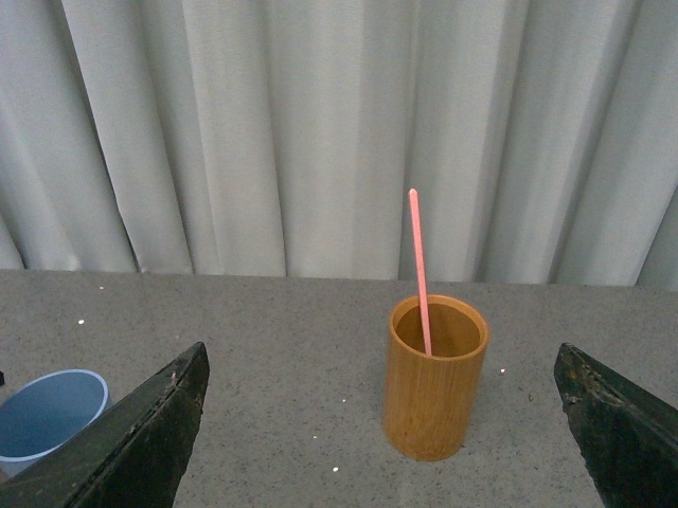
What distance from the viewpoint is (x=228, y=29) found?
456 millimetres

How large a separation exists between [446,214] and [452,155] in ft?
0.274

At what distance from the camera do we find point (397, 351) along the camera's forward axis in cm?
33.1

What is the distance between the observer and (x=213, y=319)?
21.71 inches

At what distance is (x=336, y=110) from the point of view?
50.9 centimetres

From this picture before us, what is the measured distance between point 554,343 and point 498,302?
9.4 centimetres

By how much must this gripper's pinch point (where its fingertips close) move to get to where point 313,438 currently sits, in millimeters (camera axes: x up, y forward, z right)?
(-148, 299, -33)

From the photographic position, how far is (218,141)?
1.707 feet

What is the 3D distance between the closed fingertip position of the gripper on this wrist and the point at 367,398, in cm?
36.1

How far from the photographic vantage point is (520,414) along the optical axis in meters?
0.422

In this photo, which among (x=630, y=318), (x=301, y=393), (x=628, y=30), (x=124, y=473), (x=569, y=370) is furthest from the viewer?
(x=630, y=318)

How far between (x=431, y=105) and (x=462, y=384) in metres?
0.353

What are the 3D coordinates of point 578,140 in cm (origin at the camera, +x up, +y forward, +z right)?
(14.7, 51.7, 29.6)

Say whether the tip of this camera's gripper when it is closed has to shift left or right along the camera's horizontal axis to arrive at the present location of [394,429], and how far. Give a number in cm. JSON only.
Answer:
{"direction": "right", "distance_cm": 4.1}

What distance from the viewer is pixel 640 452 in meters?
0.075

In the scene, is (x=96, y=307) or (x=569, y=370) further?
(x=96, y=307)

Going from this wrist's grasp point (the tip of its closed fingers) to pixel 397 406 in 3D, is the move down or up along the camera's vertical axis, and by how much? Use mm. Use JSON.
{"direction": "down", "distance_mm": 104}

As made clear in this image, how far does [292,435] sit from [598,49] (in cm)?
53.2

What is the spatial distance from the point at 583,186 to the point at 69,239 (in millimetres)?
757

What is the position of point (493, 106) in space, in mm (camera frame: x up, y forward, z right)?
(183, 500, 183)

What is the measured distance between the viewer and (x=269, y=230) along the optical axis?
1.958 feet

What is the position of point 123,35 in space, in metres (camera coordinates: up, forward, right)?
(0.251, 0.467, -0.242)

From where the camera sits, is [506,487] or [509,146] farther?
[509,146]

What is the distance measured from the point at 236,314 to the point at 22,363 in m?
0.248

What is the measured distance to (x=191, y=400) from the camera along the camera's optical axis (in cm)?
8.9

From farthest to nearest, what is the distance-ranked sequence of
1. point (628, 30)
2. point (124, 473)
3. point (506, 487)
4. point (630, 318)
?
point (630, 318) > point (628, 30) > point (506, 487) > point (124, 473)

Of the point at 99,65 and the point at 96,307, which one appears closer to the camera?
the point at 99,65
